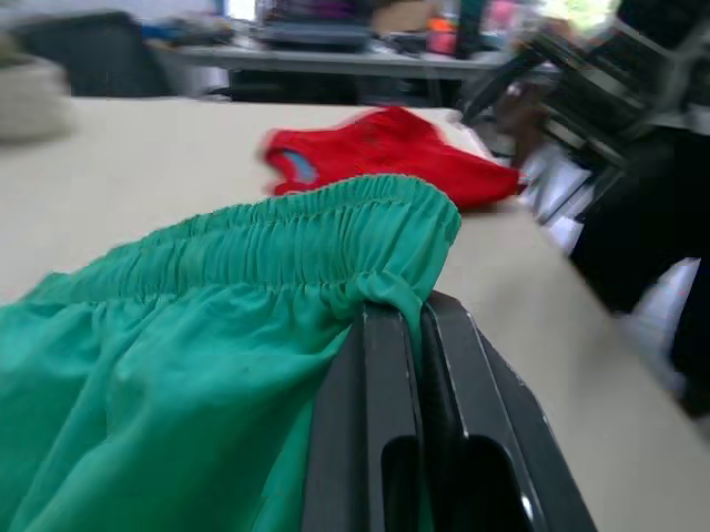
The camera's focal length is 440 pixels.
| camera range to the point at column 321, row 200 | 12 cm |
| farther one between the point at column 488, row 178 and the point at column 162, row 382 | the point at column 488, row 178 |
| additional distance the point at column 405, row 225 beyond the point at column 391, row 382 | 3 cm |
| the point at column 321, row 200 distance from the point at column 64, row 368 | 9 cm |
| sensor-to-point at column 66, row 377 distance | 12 cm |
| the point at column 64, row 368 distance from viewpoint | 12 cm |
